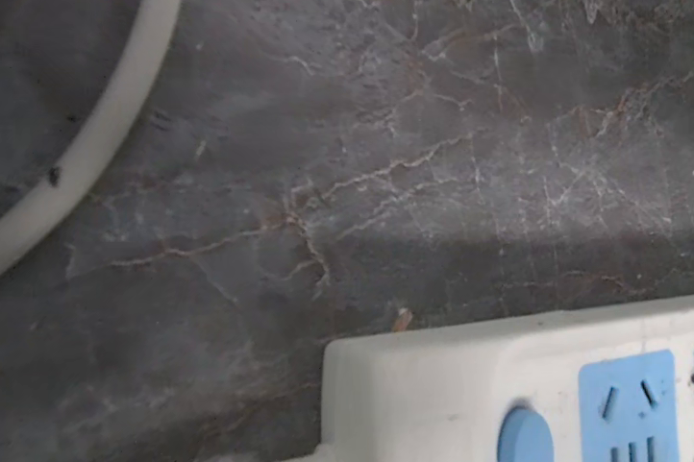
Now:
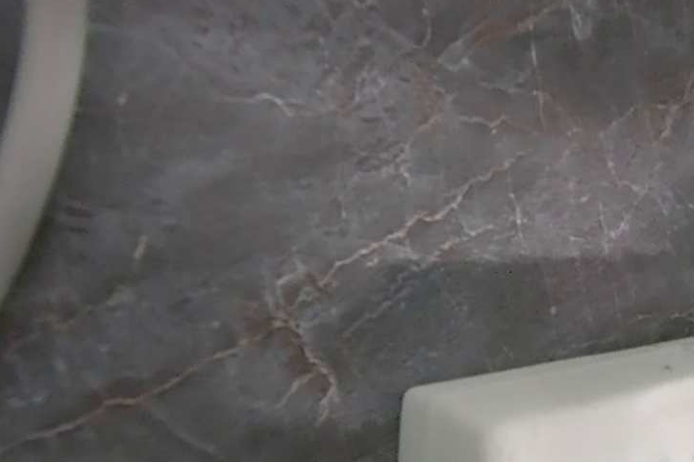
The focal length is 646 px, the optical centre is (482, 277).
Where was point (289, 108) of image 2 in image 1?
[311, 69]
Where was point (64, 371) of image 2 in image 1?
[142, 222]
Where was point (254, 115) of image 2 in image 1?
[286, 70]
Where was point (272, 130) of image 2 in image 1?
[298, 82]
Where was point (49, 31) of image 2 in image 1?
out of view
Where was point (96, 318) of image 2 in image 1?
[166, 190]
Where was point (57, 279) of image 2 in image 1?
[143, 159]
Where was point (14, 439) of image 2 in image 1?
[104, 262]
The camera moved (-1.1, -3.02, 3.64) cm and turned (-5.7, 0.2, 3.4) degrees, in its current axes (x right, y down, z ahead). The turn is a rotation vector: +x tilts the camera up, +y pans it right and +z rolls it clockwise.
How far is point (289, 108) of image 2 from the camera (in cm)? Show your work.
Same point in image 1: (311, 69)
Lens distortion: small, but non-square pixels can throw off triangulation
Estimated depth ≈ 10.2 cm
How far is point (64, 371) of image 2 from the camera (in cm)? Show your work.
Same point in image 1: (142, 222)
Lens distortion: small
With the camera's turn undone = (142, 222) rotated by (5.7, -0.2, -3.4) degrees = (130, 177)
Parallax in y = 177 - 371 = -194 px
Pixels from centre = 177 - 277 = -100 px
Depth = (focal length × move down - pixels from centre × move ahead) / parallax = (646 × (-3.02) - (-100) × 3.64) / (-194) = (-1950.92 - (-364)) / (-194) = -1586.92 / (-194) = 8.2 cm
